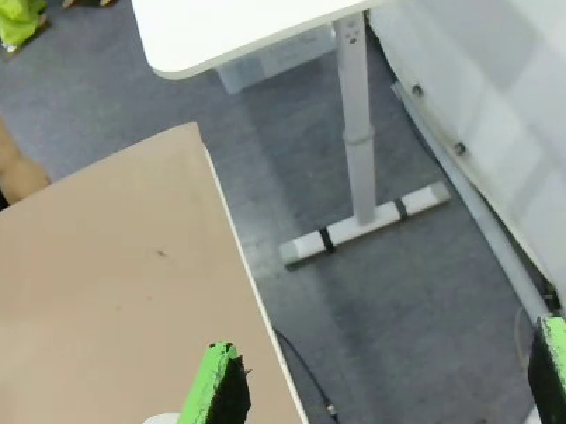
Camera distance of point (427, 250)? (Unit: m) 1.292 metres
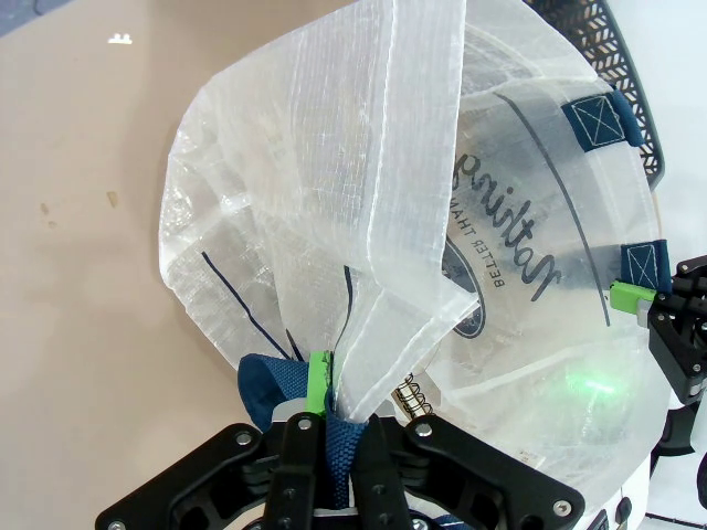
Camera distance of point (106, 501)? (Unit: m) 0.257 metres
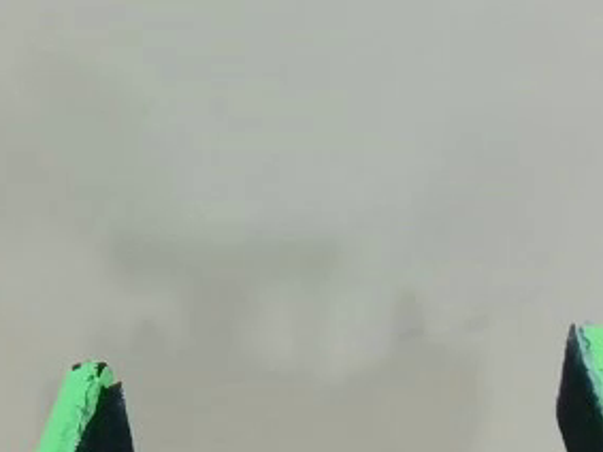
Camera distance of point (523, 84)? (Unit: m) 0.302 metres
